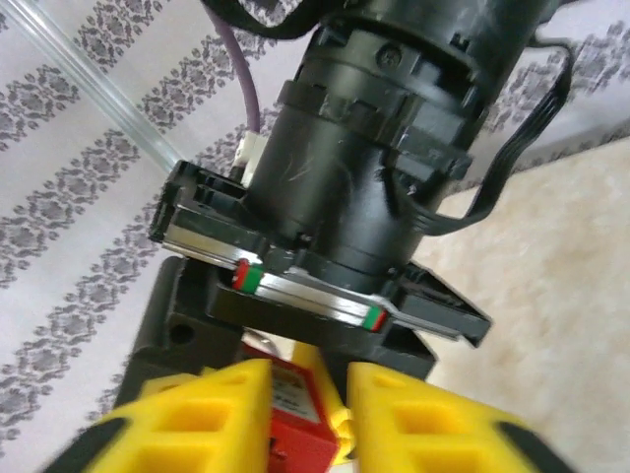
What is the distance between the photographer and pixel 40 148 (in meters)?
0.603

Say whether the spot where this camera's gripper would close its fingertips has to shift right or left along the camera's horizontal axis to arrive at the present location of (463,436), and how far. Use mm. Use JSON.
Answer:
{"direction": "right", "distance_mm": 24}

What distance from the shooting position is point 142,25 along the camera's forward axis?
586 mm

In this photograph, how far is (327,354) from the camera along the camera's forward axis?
13.5 cm

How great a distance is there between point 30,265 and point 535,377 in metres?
0.643

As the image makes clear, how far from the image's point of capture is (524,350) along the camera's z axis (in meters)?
0.345

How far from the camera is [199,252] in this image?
93 mm

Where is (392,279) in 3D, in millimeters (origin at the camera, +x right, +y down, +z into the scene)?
(24, 11, 109)

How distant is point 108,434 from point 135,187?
2.364 feet

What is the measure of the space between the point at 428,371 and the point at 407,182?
2.22 inches

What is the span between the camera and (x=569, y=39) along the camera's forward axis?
17.37 inches

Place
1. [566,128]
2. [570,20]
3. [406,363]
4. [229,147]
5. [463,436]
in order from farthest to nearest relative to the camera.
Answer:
[229,147] → [566,128] → [570,20] → [406,363] → [463,436]

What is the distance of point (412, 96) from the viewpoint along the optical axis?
0.087m

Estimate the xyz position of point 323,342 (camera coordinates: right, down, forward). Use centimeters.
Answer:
(0.4, 2.7, 10.1)

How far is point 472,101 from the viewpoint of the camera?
0.094m

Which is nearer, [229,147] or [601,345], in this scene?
[601,345]

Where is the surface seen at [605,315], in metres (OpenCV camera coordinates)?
(0.250, 0.064, 0.322)

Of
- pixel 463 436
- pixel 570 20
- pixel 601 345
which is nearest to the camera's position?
pixel 463 436

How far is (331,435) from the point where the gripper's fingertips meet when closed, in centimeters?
2.9

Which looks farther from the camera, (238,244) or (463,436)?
(238,244)

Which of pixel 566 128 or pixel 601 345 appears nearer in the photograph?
pixel 601 345

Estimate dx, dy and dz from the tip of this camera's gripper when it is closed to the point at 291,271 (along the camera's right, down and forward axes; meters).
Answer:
(-0.005, -0.026, 0.003)

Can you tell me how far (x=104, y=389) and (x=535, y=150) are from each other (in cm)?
72.5

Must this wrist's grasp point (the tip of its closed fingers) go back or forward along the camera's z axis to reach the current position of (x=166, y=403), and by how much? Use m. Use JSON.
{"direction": "back", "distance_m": 0.023}

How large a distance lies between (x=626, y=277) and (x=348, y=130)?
0.364 metres

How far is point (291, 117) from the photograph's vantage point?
10.3 cm

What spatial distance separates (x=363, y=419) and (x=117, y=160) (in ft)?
2.410
